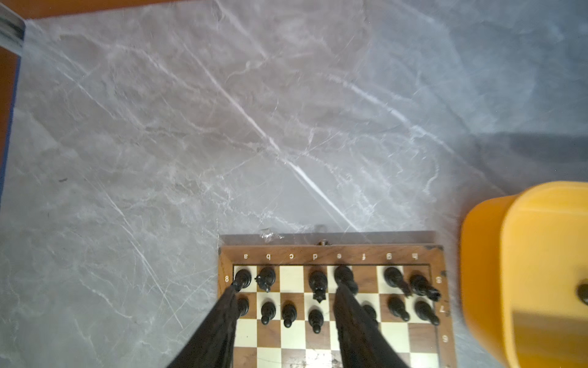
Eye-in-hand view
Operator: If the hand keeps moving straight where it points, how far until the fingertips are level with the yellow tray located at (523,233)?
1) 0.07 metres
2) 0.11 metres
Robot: 2
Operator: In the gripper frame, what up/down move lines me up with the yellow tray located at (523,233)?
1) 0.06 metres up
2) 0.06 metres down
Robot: 2
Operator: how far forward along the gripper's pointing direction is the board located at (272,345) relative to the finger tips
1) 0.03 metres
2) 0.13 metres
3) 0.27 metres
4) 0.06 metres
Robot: 4
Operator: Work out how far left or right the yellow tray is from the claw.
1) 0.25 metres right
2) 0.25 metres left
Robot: 1
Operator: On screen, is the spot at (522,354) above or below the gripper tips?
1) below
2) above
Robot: 1
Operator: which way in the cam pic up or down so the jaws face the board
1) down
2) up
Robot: 1
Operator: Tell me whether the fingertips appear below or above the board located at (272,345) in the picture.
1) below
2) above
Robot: 2
